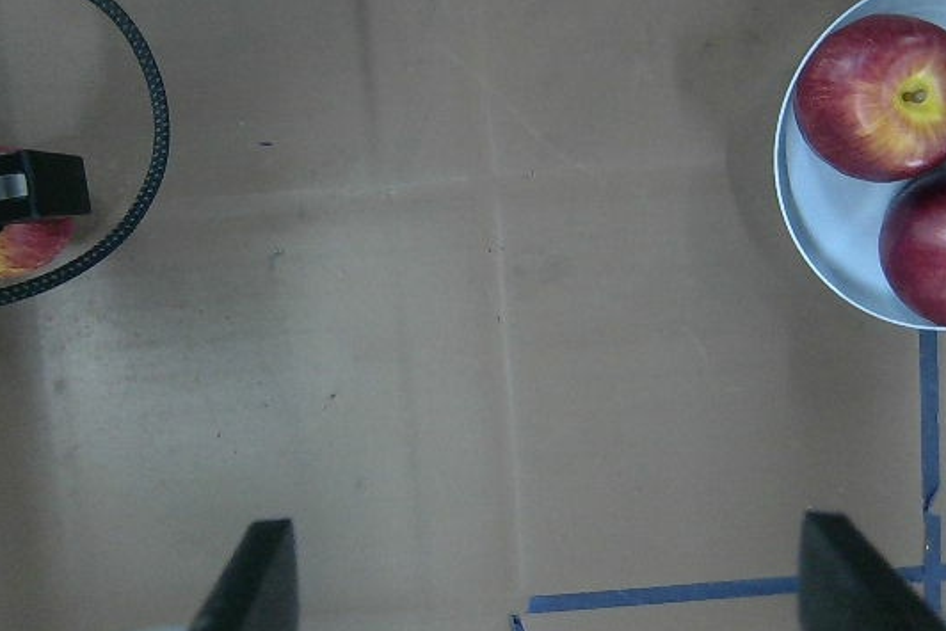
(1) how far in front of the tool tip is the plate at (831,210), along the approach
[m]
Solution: 0.27 m
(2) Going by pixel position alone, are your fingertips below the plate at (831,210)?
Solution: yes
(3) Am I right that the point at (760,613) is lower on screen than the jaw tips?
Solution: yes
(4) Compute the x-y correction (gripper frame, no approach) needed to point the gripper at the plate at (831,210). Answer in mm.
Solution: 168 mm to the right, 48 mm up
